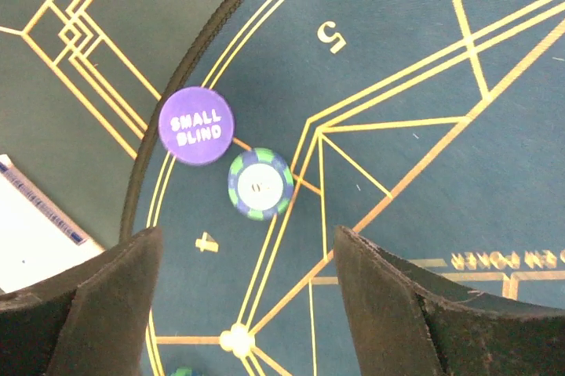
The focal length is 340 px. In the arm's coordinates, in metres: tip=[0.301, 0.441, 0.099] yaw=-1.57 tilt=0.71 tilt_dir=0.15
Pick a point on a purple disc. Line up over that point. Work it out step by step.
Purple disc: at (195, 121)
Going straight down, the gripper lands at: (261, 219)
Error right in the picture ≈ -0.040 m
Error up in the picture ≈ 0.063 m
Picture right, in the arm's axes = (cos(yaw), sin(yaw)) = (cos(-1.57), sin(-1.57)) = (0.001, -1.000)
Picture up, in the arm's axes = (-sin(yaw), cos(yaw)) = (1.000, 0.001)
Move = error right * picture right + error up * picture up = -0.040 * (0.001, -1.000) + 0.063 * (1.000, 0.001) = (0.063, 0.040) m
New position = tip + move = (0.301, 0.441) + (0.063, 0.040) = (0.364, 0.481) m
Distance to move = sqrt(0.063^2 + 0.040^2) = 0.075 m
Already lined up (within 0.02 m)? 0.075 >= 0.02, so no
